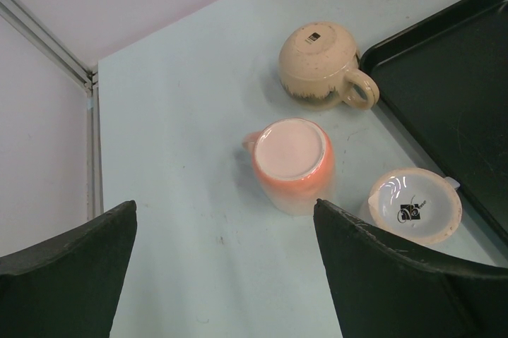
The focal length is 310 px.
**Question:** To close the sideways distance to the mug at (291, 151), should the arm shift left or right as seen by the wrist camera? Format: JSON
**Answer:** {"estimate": "right"}

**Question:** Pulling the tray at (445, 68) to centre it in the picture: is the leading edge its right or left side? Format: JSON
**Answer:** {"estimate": "left"}

